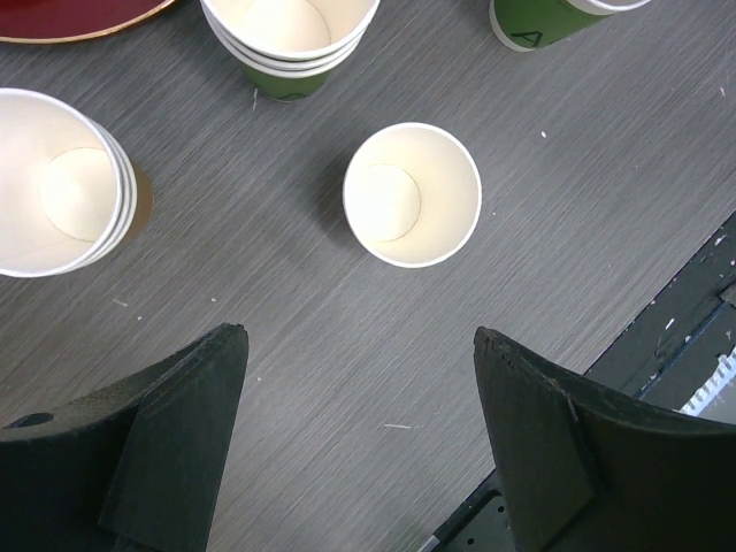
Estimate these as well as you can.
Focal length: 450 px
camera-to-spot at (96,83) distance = 31.7 cm.
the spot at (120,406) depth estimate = 8.0 cm.
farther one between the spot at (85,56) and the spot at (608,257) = The spot at (608,257).
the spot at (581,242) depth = 40.4 cm.
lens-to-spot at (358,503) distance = 39.1 cm.
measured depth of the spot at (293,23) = 30.7 cm.
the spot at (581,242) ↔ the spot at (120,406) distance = 40.5 cm.
